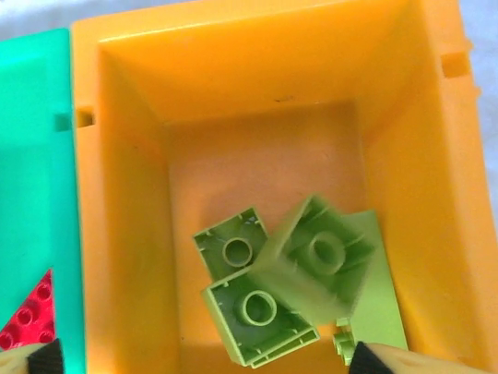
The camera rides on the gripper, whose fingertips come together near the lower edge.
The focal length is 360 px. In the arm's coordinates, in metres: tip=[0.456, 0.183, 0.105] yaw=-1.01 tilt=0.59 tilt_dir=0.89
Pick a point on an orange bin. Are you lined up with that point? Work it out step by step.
Orange bin: pixel (219, 107)
Going straight down, the gripper lands at: (228, 332)
Offset right in the image ≈ -0.007 m
Offset up in the image ≈ 0.100 m
Image right, in the arm's axes = (cos(yaw), sin(yaw)) = (cos(-1.01), sin(-1.01)) = (0.532, -0.847)
Image up, in the arm's axes = (-sin(yaw), cos(yaw)) = (0.847, 0.532)
Move = offset right × image right + offset up × image up = -0.007 × (0.532, -0.847) + 0.100 × (0.847, 0.532) = (0.081, 0.059) m
New position = tip + move = (0.456, 0.183) + (0.081, 0.059) = (0.537, 0.242) m
Distance to move = √(0.081² + 0.059²) = 0.100 m
Lined up (within 0.02 m)? 0.100 ≥ 0.02, so no
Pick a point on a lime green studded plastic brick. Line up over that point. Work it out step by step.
Lime green studded plastic brick: pixel (259, 331)
Going straight down, the gripper lands at: (228, 332)
Offset right in the image ≈ 0.011 m
Offset up in the image ≈ -0.001 m
Image right, in the arm's axes = (cos(yaw), sin(yaw)) = (cos(-1.01), sin(-1.01)) = (0.532, -0.847)
Image up, in the arm's axes = (-sin(yaw), cos(yaw)) = (0.847, 0.532)
Move = offset right × image right + offset up × image up = 0.011 × (0.532, -0.847) + (-0.001) × (0.847, 0.532) = (0.005, -0.010) m
New position = tip + move = (0.456, 0.183) + (0.005, -0.010) = (0.461, 0.173) m
Distance to move = √(0.005² + (-0.010)²) = 0.011 m
Lined up already (within 0.02 m)? 0.011 < 0.02, so yes
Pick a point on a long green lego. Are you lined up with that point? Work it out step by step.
Long green lego: pixel (314, 261)
Going straight down, the gripper lands at: (228, 332)
Offset right in the image ≈ 0.033 m
Offset up in the image ≈ 0.026 m
Image right, in the arm's axes = (cos(yaw), sin(yaw)) = (cos(-1.01), sin(-1.01)) = (0.532, -0.847)
Image up, in the arm's axes = (-sin(yaw), cos(yaw)) = (0.847, 0.532)
Move = offset right × image right + offset up × image up = 0.033 × (0.532, -0.847) + 0.026 × (0.847, 0.532) = (0.040, -0.014) m
New position = tip + move = (0.456, 0.183) + (0.040, -0.014) = (0.496, 0.169) m
Distance to move = √(0.040² + (-0.014)²) = 0.042 m
Lined up (within 0.02 m)? 0.042 ≥ 0.02, so no
